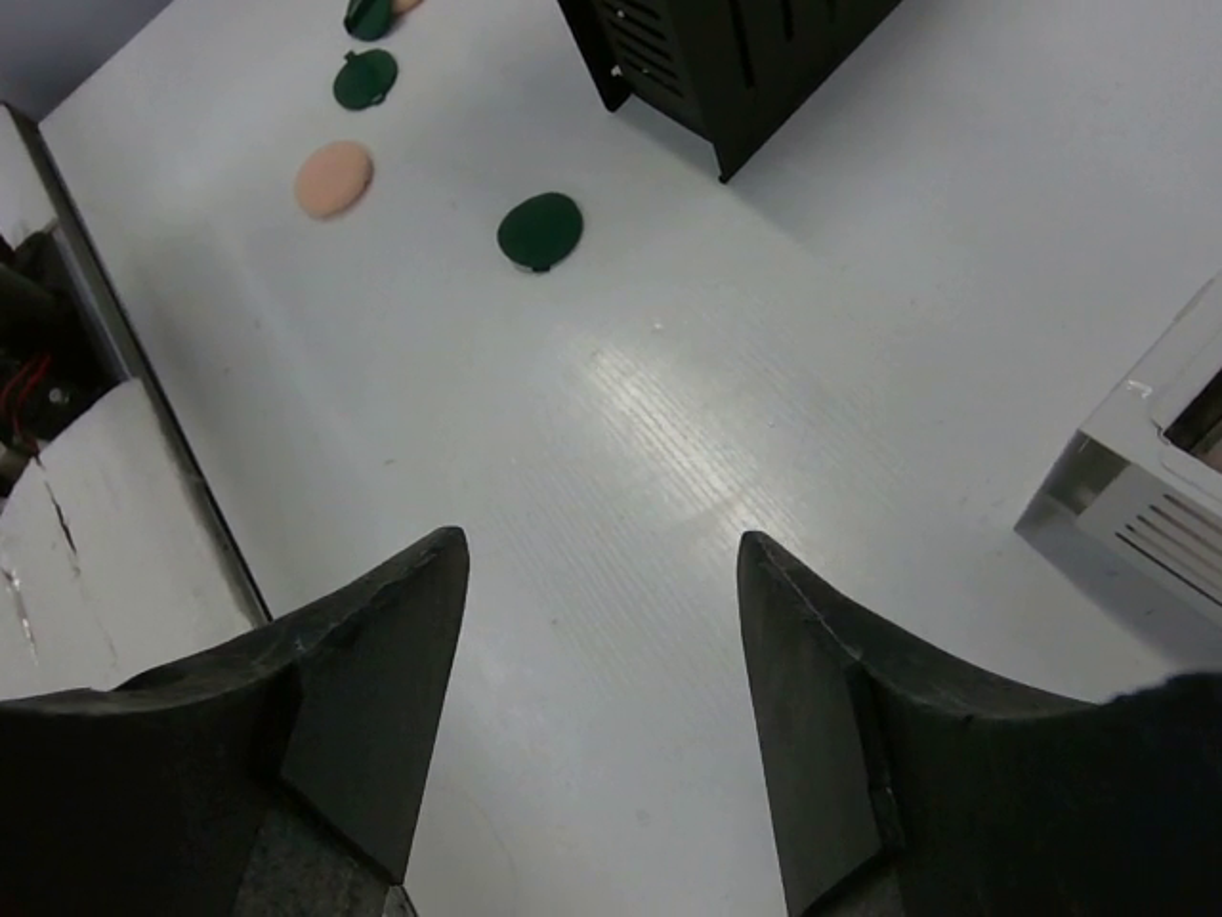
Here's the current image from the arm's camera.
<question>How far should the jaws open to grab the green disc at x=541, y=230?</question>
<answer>About 2.0 in.</answer>
